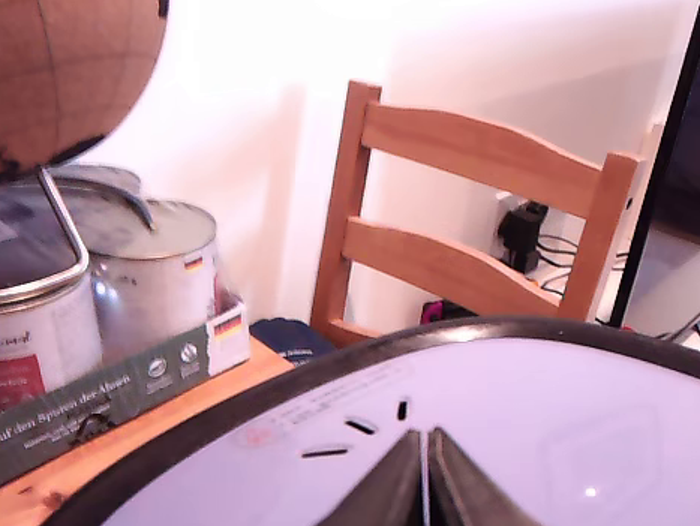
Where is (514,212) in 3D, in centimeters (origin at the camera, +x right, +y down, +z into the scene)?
(32.3, -10.0, 131.5)

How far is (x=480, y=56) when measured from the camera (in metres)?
1.05

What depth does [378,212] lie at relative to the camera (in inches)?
40.50

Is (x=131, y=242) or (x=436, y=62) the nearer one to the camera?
(x=131, y=242)

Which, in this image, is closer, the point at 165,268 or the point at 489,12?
the point at 165,268

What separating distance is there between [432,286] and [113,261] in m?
0.38

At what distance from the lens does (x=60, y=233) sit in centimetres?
52.9

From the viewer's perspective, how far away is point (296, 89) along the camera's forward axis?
82.3cm

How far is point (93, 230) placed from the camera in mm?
533

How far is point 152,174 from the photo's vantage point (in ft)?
2.40

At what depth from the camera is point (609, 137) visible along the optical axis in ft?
4.93

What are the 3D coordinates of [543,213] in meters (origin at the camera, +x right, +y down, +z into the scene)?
(0.380, -0.098, 1.316)

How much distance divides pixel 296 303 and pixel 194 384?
0.42 metres

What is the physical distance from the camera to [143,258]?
19.67 inches

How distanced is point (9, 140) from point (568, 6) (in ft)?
3.39

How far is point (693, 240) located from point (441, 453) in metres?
1.06

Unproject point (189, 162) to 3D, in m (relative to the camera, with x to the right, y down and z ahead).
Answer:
(-0.173, -0.109, 0.758)

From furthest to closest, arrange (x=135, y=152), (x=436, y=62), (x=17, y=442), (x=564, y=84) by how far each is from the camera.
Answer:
(x=564, y=84) > (x=436, y=62) > (x=135, y=152) > (x=17, y=442)

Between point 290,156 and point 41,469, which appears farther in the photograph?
point 290,156

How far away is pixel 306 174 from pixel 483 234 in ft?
1.67

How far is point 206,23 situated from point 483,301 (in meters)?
0.41

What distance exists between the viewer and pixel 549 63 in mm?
1201

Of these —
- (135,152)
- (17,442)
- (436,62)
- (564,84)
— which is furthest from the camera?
(564,84)
